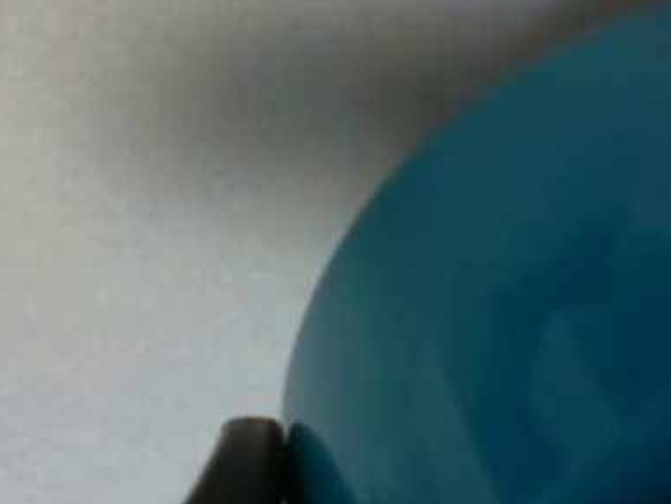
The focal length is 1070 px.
i need the depth for point (194, 271)
Tell me briefly.
Answer:
Roughly 6 inches from the viewpoint.
How far from the camera would you say point (139, 178) is? Tell me briefly.
Answer:
Depth: 5 inches.
Point (562, 2) is how far from the camera? Tell me briefly.
Answer:
I'd estimate 5 inches.
Which one's nearer, point (359, 9) or point (245, 392)? Tell me briefly.
Answer:
Going with point (359, 9).
Let me know the depth of point (232, 239). Tell me briefly.
Answer:
Around 5 inches.
Depth of point (116, 185) from the viewer? Tell me briefly.
Answer:
That's 5 inches.
